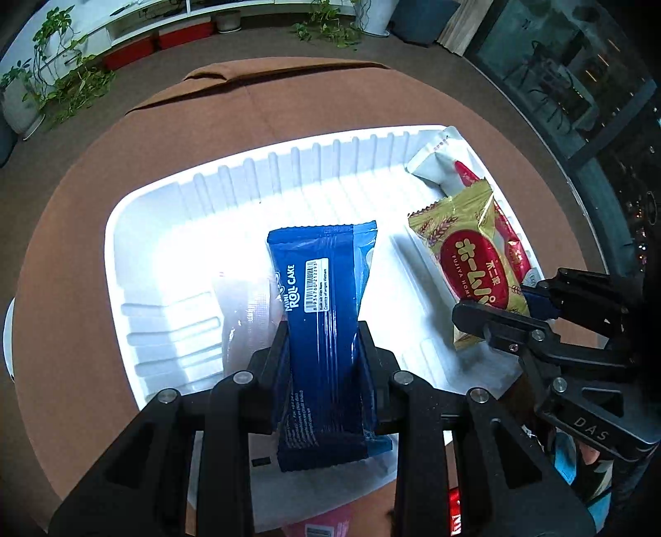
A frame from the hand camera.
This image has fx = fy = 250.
### Depth reading at the spot at (112,193), in cm?
About 19.9 cm

### What distance is the spot at (242,408) from the camera at, in cm?
About 6.6 cm

### I'm trying to tell which is farther from the camera, the spot at (178,212) or the spot at (262,424).
The spot at (178,212)

### how far between the spot at (489,447) and the spot at (178,212)
Measure in cm.
About 21.6 cm

### The spot at (287,292) is less than 20 cm from camera, true? Yes or no?
Yes

### Depth reading at the spot at (489,447), in cm?
About 4.3 cm

